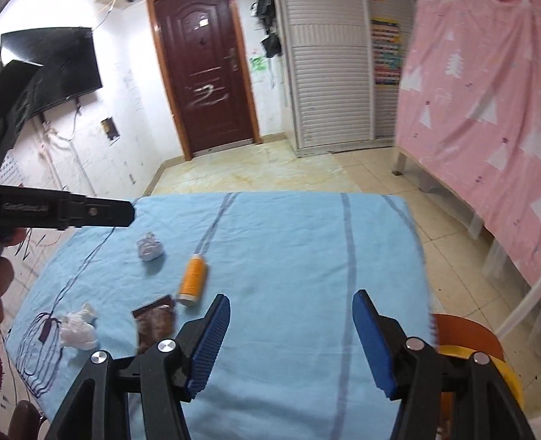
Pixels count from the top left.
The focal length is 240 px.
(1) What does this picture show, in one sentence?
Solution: It shows a blue table with a few small items on it in a tiled room, seen past black robot gripper fingers.
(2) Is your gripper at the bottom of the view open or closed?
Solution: Your gripper is open, with its black fingers spread apart.
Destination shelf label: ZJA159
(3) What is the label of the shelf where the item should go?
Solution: The shelf label is ZJA159.
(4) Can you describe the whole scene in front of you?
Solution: You are facing a blue table in a room with a tiled floor, with a few small items on its left side, including crumpled white pieces, an orange tube-like item and a dark brown item. Behind it are a brown door, a white louvered panel and white walls. A pink patterned cloth hangs on the right, and black gripper parts show at the edges of the view.
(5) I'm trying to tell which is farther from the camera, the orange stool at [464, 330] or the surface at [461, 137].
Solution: The surface at [461, 137]
